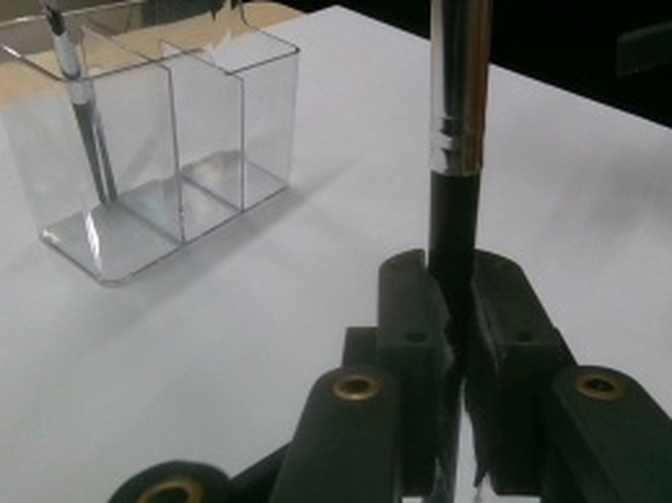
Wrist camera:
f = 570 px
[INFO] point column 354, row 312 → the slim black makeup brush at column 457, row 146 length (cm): 20.1
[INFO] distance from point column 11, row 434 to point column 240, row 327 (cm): 9.3
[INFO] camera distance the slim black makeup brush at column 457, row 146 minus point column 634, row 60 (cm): -25.6
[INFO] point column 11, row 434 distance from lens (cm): 21.1
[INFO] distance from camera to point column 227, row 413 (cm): 22.6
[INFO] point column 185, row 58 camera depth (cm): 23.8
